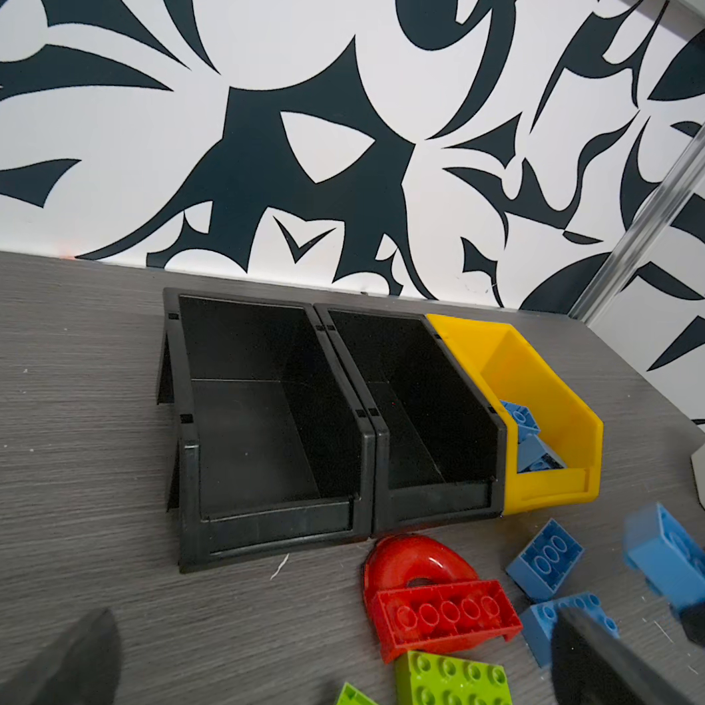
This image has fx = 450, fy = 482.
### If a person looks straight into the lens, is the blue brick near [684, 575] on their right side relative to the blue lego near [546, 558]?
No.

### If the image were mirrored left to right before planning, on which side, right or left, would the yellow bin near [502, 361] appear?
Left.

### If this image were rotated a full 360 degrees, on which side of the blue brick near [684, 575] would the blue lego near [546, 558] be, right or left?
Left.

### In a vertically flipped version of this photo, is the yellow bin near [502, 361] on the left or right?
Right.

